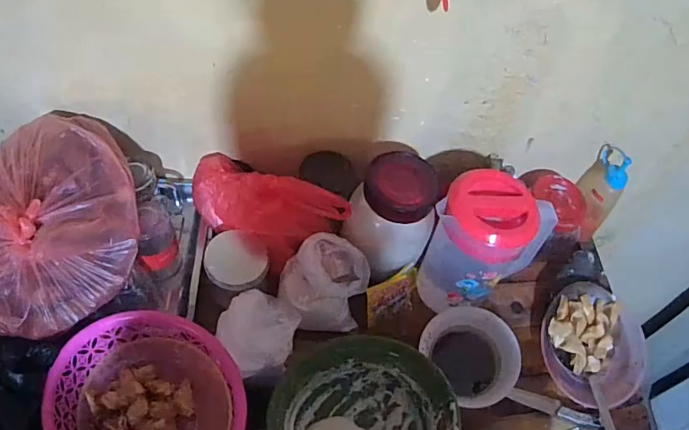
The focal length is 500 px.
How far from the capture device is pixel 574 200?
0.794 meters

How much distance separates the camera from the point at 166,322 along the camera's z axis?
2.081ft

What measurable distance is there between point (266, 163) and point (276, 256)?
0.570ft

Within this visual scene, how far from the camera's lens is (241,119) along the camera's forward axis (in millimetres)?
738

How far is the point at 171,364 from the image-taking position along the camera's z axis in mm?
631

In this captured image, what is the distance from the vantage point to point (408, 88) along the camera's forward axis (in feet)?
2.293

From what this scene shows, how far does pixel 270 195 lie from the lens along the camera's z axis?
643mm

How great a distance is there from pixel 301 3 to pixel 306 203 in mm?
263

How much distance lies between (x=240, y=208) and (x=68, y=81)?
0.332 meters

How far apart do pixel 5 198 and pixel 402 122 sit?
580mm

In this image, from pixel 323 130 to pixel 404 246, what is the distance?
0.215 m

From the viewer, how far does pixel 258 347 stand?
57.9 centimetres

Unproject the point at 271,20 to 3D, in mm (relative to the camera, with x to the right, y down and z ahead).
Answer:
(-90, -248, 597)

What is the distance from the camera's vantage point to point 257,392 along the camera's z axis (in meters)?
0.589

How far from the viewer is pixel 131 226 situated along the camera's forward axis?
617 millimetres

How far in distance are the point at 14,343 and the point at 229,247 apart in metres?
0.332

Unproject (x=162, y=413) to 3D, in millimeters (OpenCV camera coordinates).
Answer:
(-235, 267, 592)

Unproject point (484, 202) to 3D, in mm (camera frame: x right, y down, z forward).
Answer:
(178, -14, 617)
